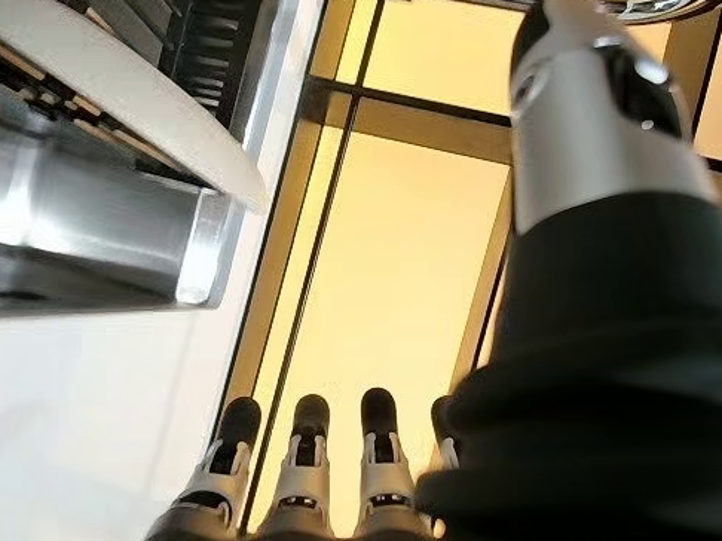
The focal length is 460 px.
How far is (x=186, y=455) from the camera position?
48.6cm

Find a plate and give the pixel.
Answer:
[89,78]

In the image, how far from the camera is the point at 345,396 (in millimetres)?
520

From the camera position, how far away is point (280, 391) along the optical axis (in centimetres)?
52.5

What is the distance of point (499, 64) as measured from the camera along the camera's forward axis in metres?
0.520
